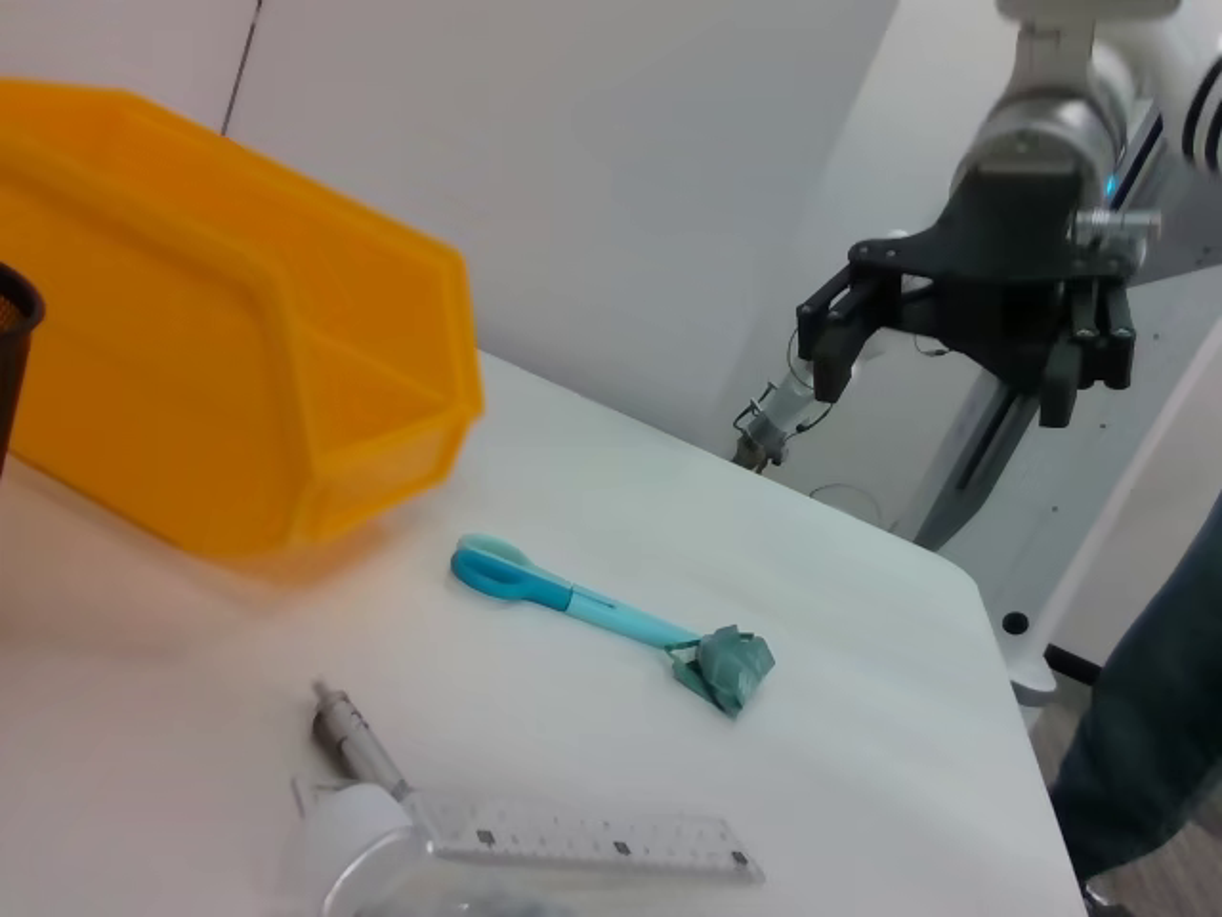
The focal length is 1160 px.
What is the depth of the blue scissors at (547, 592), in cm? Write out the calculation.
True size ~ 9.9 cm
Opposite edges: (457, 549), (663, 649)
Size in pixels = sqrt((663 - 457)**2 + (649 - 549)**2) = 229 px
Distance from the camera = focal length * true size / size in pixels = 1160 * 9.9 / 229 = 50.1 cm
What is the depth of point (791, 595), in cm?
62.2
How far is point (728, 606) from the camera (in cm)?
57.5
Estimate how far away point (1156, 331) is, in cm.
184.8
